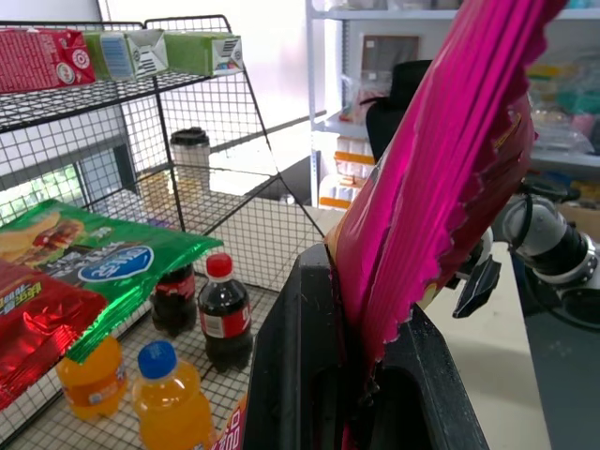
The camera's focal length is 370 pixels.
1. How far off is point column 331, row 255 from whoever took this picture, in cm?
roughly 8.2 cm
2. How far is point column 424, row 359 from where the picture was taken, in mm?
roughly 62 mm
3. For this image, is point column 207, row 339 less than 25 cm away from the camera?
nope
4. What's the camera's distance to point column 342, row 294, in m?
roughly 0.070 m
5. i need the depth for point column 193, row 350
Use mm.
roughly 471 mm
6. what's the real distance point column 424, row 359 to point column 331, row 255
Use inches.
roughly 1.1 in
